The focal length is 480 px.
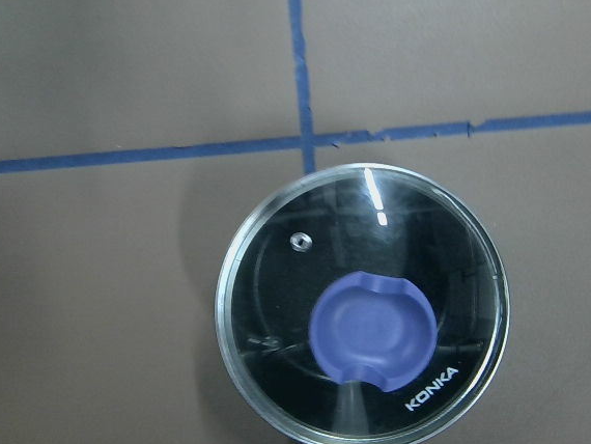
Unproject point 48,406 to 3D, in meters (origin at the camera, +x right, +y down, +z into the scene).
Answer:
(-0.196, 0.146, 0.385)

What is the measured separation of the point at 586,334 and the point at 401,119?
22.5 centimetres

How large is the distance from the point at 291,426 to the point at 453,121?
251 mm

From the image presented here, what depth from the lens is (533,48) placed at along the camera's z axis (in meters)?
0.370

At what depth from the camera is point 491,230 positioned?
37.8 cm

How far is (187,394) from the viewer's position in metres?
0.384

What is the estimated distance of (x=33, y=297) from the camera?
0.382 meters

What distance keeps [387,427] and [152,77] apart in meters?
0.304

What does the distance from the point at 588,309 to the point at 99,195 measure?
1.298 feet

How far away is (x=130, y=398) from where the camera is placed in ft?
1.261

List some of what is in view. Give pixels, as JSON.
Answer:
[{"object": "round glass lid", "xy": [442, 266]}]

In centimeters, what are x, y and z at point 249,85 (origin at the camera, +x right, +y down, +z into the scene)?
(-3.6, -10.6, 37.3)

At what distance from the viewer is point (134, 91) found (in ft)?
1.226

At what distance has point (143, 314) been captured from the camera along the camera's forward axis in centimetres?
38.2

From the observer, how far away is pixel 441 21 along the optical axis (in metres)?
0.370
